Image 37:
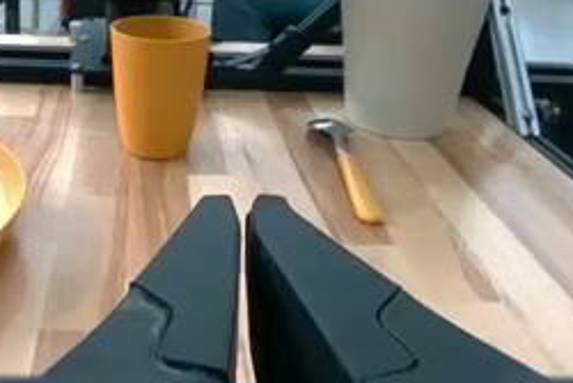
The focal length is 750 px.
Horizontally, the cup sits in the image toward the left.
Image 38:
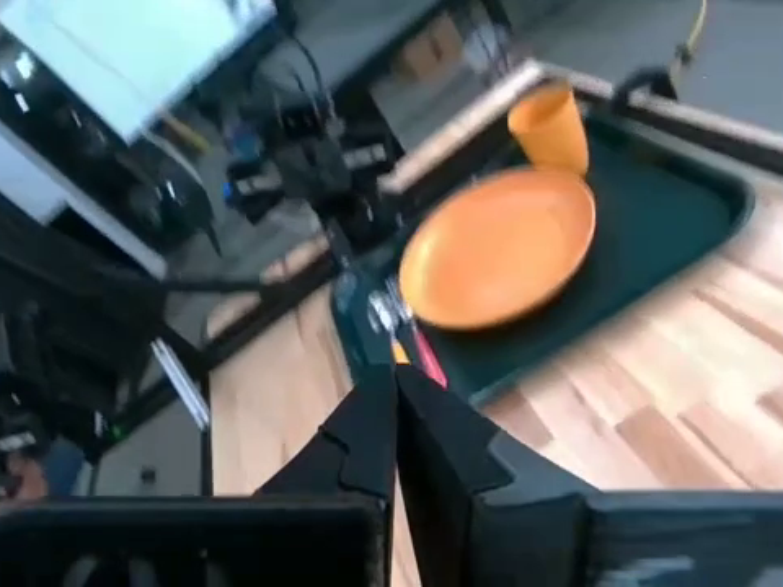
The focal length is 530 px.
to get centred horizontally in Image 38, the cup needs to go left.
